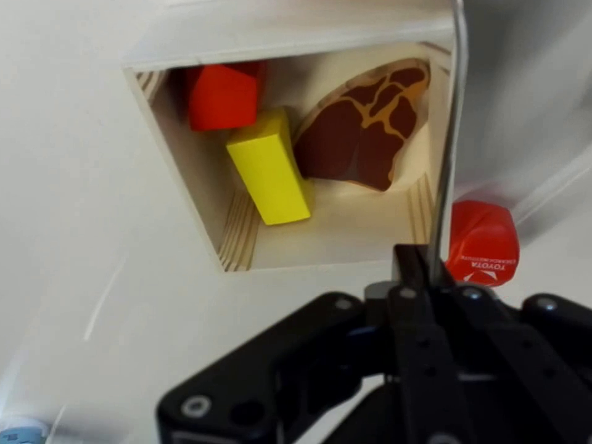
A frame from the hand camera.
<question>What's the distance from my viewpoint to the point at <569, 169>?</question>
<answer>About 27.2 centimeters.</answer>
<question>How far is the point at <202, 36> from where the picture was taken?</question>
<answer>About 19.0 centimeters.</answer>
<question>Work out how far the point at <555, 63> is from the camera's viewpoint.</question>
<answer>About 22.7 centimeters.</answer>
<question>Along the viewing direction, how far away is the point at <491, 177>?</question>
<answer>About 28.2 centimeters.</answer>
